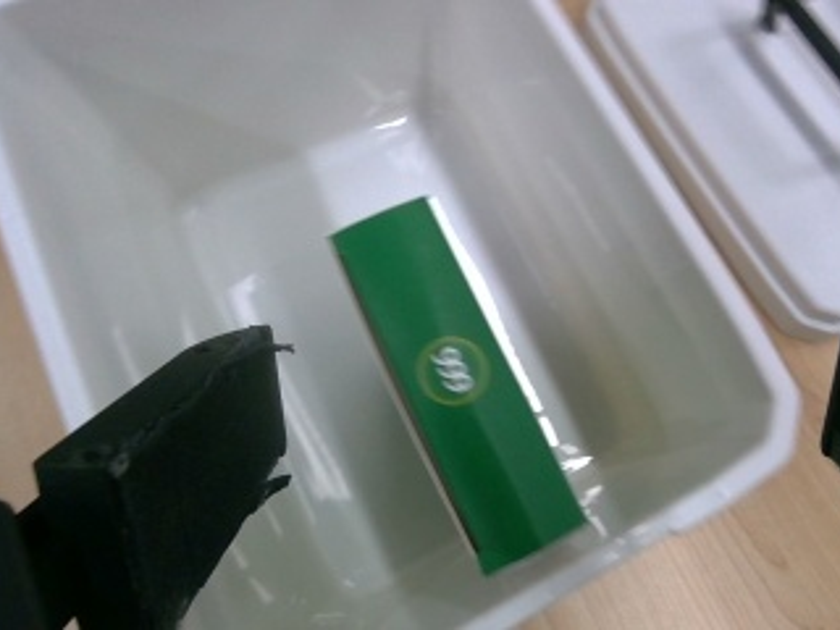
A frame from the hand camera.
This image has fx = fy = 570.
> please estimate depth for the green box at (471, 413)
about 13.4 cm
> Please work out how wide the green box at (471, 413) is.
about 2.6 cm
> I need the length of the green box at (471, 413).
about 9.0 cm
